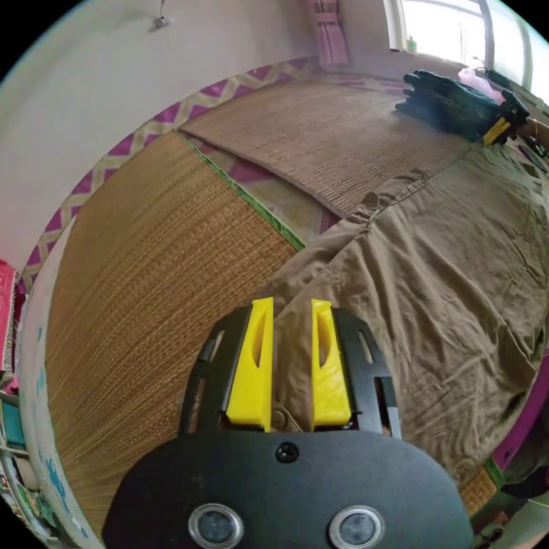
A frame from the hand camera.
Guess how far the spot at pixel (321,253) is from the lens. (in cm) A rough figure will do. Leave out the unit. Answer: 26
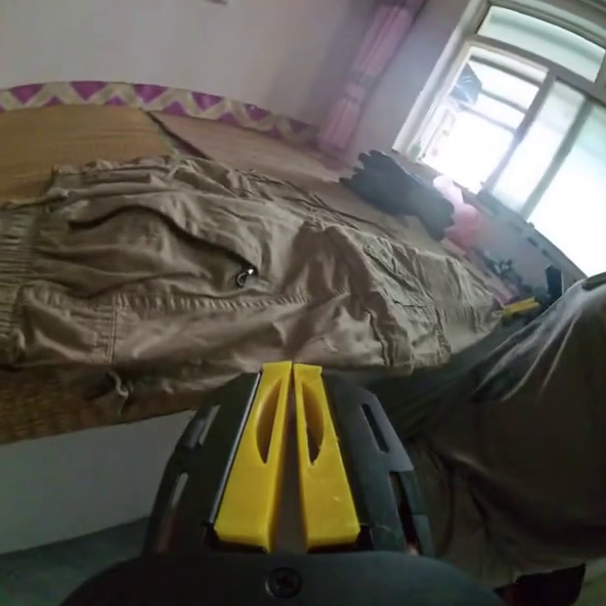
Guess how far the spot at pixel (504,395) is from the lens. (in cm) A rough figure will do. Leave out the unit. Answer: 42
